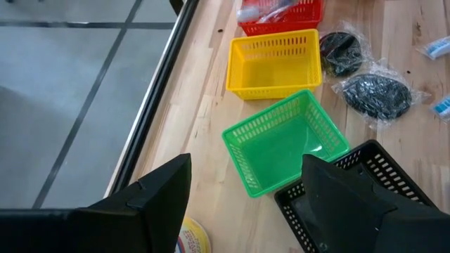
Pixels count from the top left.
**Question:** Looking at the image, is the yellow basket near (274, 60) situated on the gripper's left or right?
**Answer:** right

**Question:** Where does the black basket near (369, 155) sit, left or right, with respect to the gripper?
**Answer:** right

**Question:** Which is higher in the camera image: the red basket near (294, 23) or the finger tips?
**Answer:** the red basket near (294, 23)

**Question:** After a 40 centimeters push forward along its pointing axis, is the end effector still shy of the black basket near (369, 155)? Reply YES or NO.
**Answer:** NO

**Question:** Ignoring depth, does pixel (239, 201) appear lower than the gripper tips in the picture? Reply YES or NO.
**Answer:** YES

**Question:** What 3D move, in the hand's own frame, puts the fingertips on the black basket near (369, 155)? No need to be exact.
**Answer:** right 19 centimeters / down 9 centimeters / forward 19 centimeters

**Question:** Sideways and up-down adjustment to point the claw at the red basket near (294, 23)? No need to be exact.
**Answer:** right 11 centimeters / up 9 centimeters

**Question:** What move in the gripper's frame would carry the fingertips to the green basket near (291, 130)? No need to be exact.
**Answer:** right 10 centimeters / down 8 centimeters / forward 27 centimeters

